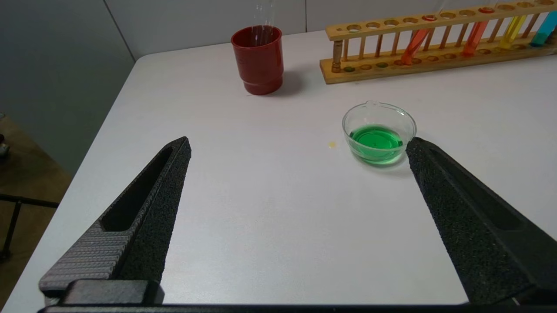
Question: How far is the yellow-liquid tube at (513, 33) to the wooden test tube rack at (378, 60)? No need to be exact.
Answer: about 22cm

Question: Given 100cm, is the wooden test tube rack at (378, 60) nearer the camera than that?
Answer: yes

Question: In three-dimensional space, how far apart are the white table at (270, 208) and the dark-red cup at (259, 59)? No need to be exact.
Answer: about 23cm

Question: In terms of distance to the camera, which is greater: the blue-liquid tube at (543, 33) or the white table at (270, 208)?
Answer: the blue-liquid tube

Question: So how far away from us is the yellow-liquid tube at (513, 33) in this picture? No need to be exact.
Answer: about 46cm

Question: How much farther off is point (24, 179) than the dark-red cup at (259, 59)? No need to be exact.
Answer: about 106cm

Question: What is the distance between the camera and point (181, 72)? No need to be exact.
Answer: about 56cm

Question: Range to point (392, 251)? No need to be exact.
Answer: about 28cm

